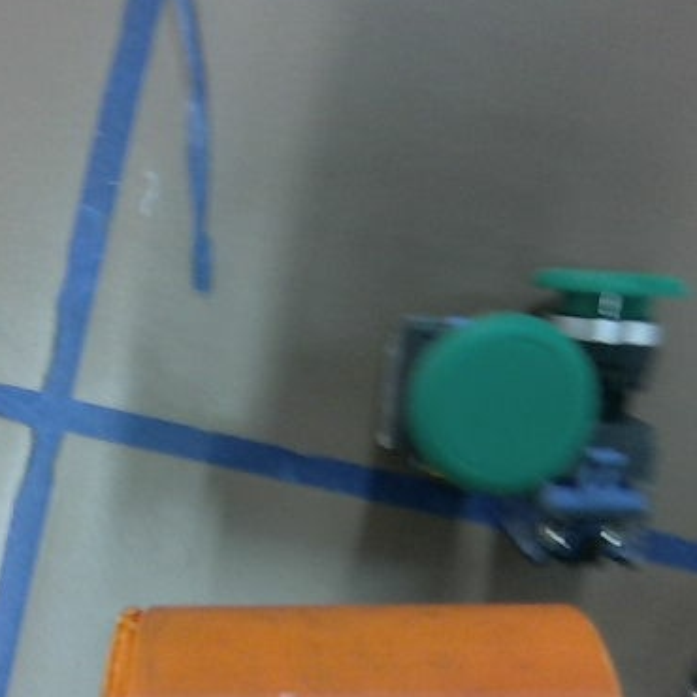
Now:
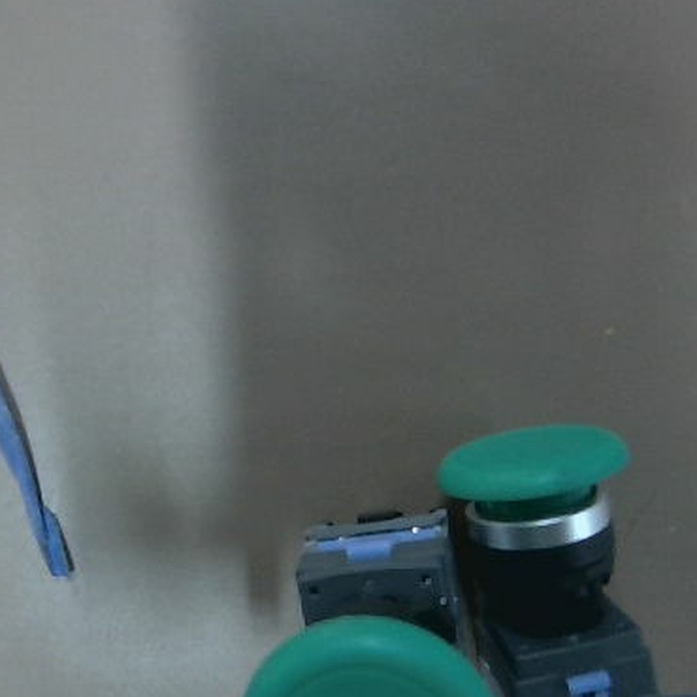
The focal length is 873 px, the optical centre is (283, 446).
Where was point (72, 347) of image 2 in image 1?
[265, 108]
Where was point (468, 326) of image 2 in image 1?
[573, 187]
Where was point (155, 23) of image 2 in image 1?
out of view
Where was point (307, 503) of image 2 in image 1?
[410, 292]
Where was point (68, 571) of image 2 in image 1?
[206, 290]
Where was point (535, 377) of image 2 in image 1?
[613, 244]
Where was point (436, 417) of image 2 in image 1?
[529, 252]
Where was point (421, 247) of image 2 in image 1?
[556, 114]
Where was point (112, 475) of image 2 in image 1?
[264, 222]
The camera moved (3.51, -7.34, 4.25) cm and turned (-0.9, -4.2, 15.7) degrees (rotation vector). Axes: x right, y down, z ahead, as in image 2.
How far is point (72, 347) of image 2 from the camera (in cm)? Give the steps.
In image 1: (265, 108)
Lens distortion: small
Without the rotation = (265, 108) rotated by (0.9, 4.2, -15.7) degrees = (235, 102)
Disparity in y = 102 - 347 = -245 px
Pixels from centre = 102 - 446 = -344 px
Depth = (focal length × move down - pixels from centre × move ahead) / disparity = (873 × (-7.34) - (-344) × 4.25) / (-245) = (-6407.82 - (-1462)) / (-245) = -4945.82 / (-245) = 20.2 cm
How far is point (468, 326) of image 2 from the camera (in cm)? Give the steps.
In image 1: (573, 187)
Lens distortion: small
Without the rotation = (573, 187) rotated by (0.9, 4.2, -15.7) degrees = (561, 86)
Disparity in y = 86 - 326 = -240 px
Pixels from centre = 86 - 446 = -360 px
Depth = (focal length × move down - pixels from centre × move ahead) / disparity = (873 × (-7.34) - (-360) × 4.25) / (-240) = (-6407.82 - (-1530)) / (-240) = -4877.82 / (-240) = 20.3 cm
